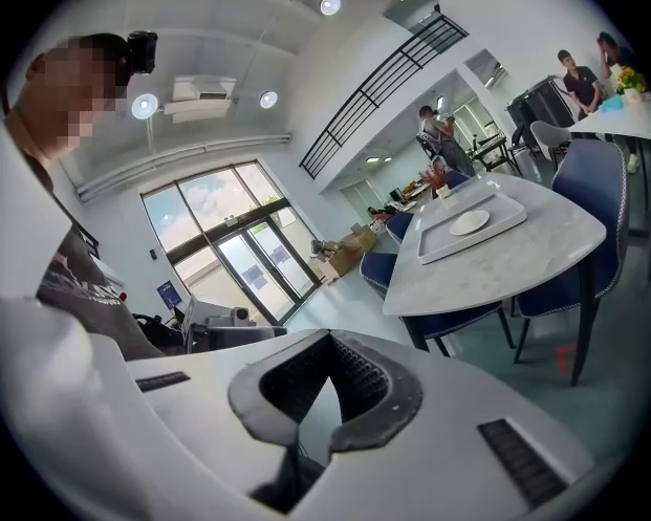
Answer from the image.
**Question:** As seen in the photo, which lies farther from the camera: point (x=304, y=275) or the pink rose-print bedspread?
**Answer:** No pink rose-print bedspread in view.

